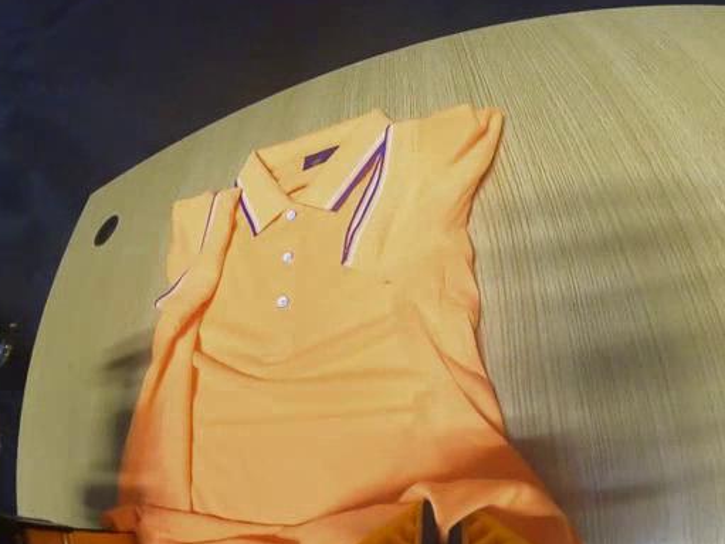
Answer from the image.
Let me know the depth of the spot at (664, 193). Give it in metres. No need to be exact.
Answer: 0.25m
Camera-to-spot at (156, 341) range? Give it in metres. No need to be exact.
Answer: 0.35m
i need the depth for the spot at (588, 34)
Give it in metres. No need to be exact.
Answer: 0.38m
